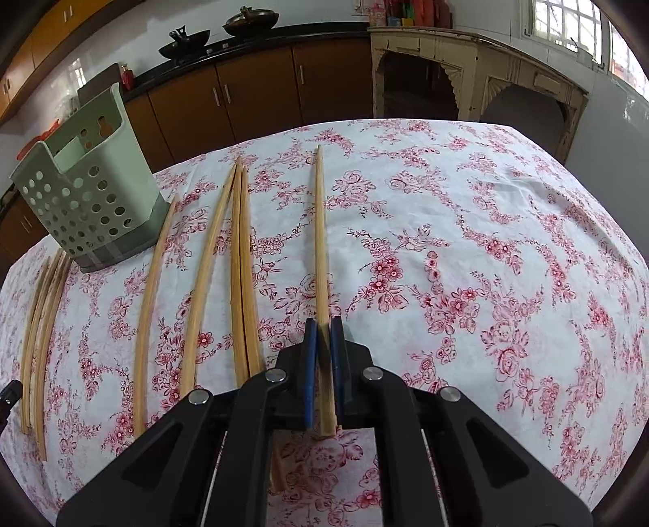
Estimate how far from the lens the surface at <387, 331> is. Reply in plain English.
Looks like 128 mm.
The surface at <132, 240> or the surface at <441, 302>, which one's closer? Reply in plain English.
Looks like the surface at <441, 302>.
Is the camera closer to the surface at <225, 107> than to the surface at <384, 326>? Reply YES or NO.
NO
Is the surface at <340, 463> at a shallower depth than the surface at <473, 144>? Reply YES or NO.
YES
What's the 3D distance the surface at <132, 240> to the surface at <340, 463>? Reply in plain English.
Around 228 mm.
